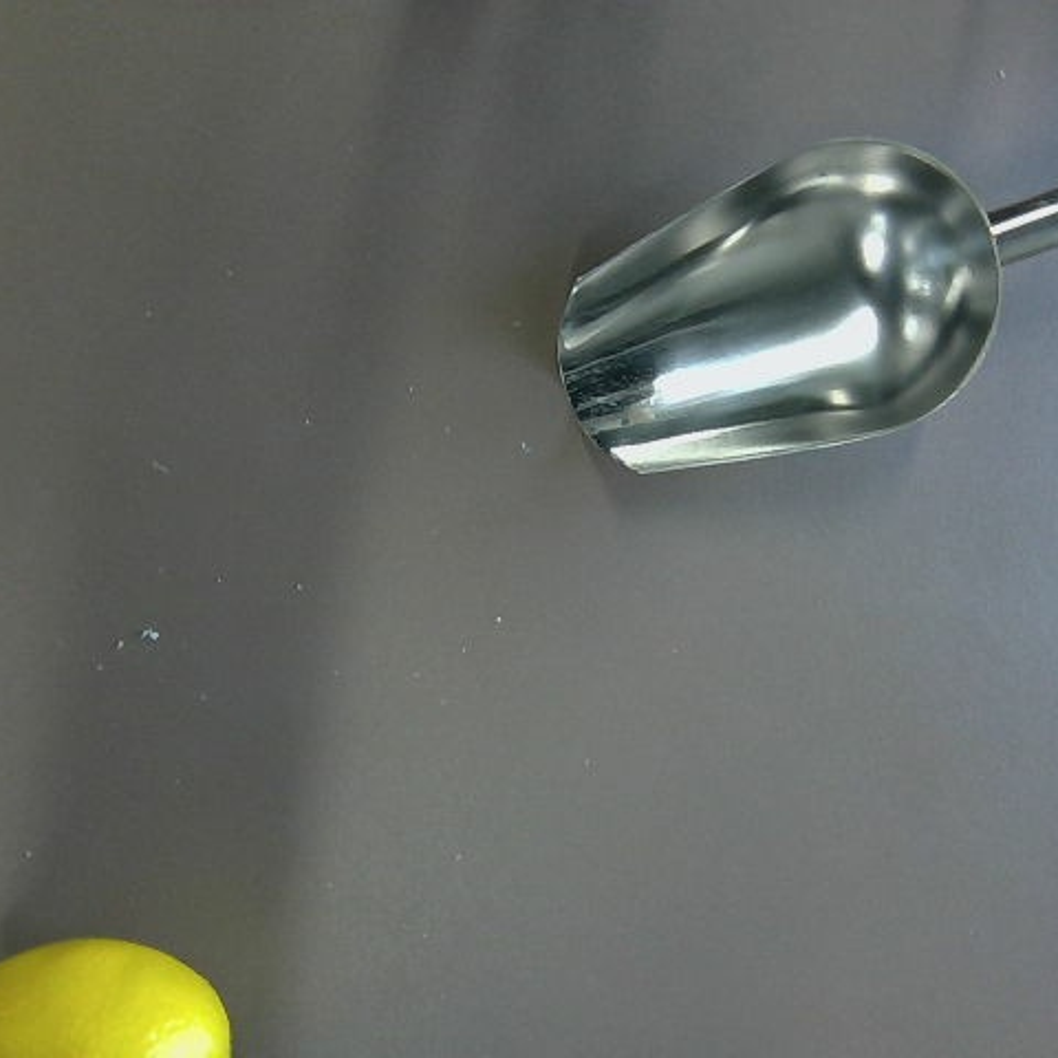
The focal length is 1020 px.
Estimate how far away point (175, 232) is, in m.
0.35
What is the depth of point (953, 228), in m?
0.34
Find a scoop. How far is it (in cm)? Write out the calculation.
Pixel: (783, 342)
Endpoints: (861, 142), (963, 386)
Size in the image = √((963 − 861)² + (386 − 142)²) = 264 px
Actual size ≈ 8.8 cm
Depth = focal length × actual size ÷ size in the image = 1020 × 8.8 ÷ 264 = 34.0 cm
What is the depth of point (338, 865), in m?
0.36
